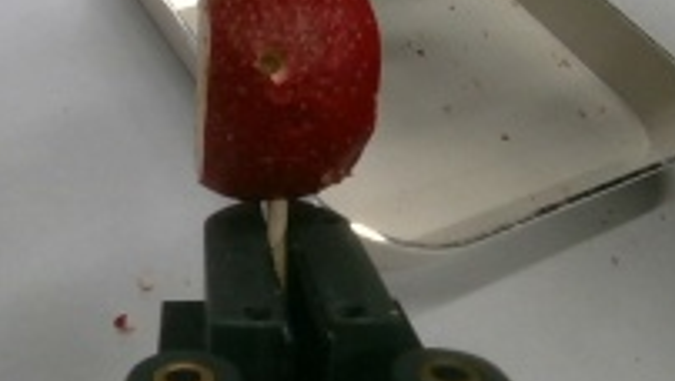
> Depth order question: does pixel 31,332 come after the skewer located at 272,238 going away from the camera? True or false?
True
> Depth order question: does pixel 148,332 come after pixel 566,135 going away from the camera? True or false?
False
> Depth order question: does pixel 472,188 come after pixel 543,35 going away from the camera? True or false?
False
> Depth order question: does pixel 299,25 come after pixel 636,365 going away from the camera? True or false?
False
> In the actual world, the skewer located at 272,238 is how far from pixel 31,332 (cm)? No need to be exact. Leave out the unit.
7
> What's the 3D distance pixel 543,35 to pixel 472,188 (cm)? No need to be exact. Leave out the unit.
9
